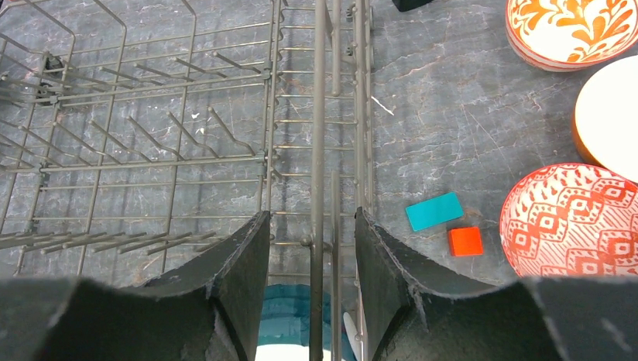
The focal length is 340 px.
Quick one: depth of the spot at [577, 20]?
34.2 cm

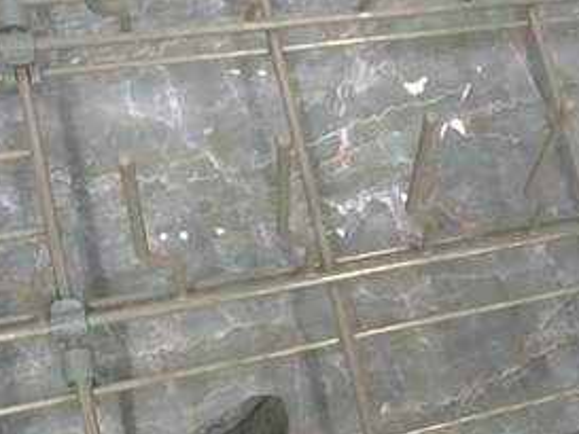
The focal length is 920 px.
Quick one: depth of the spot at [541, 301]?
38.0 cm

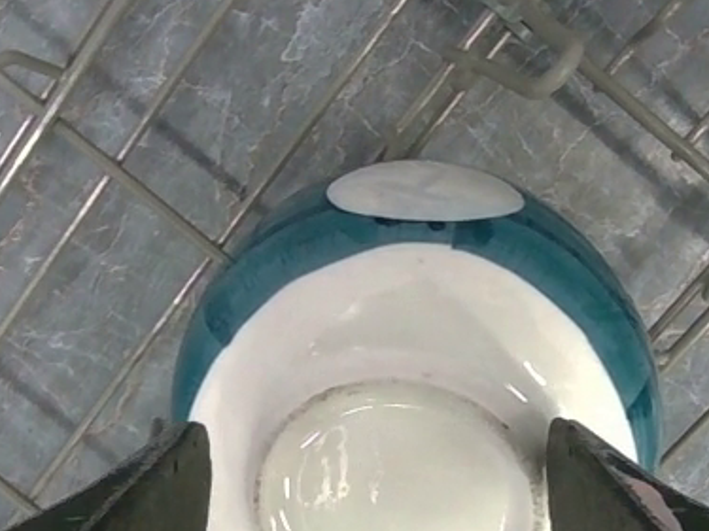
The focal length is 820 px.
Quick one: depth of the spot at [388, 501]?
14.9 cm

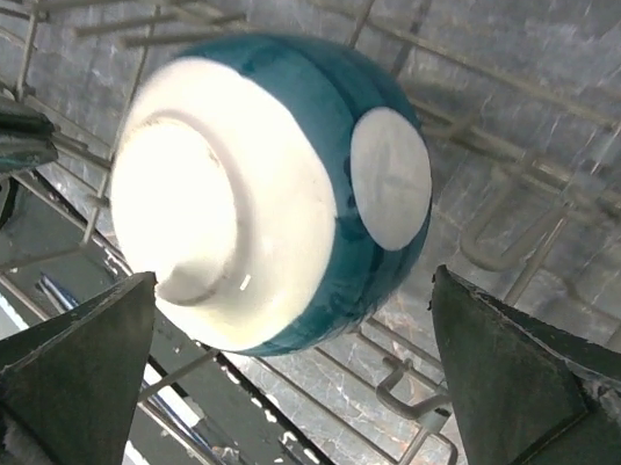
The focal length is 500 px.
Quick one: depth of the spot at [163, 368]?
34.8 cm

